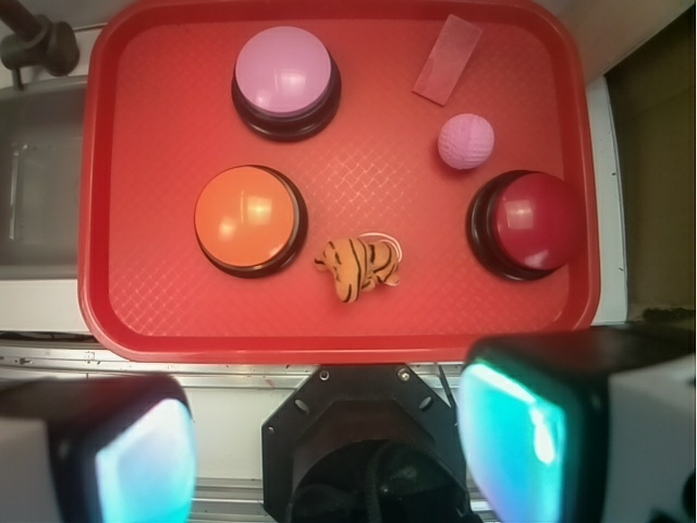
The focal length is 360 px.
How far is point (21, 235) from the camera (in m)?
0.295
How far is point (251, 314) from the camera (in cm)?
28.6
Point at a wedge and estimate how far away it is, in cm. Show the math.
Pixel: (449, 60)
Edges: (428, 99), (467, 22)
Span in the image = √((467 − 428)² + (99 − 22)²) = 86 px
Physical span ≈ 6.6 cm
Distance from the camera = focal length × physical span / span in the image = 360 × 6.6 / 86 = 27.6 cm
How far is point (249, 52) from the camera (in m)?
0.261
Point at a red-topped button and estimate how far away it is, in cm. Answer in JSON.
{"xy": [535, 219], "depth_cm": 25.5}
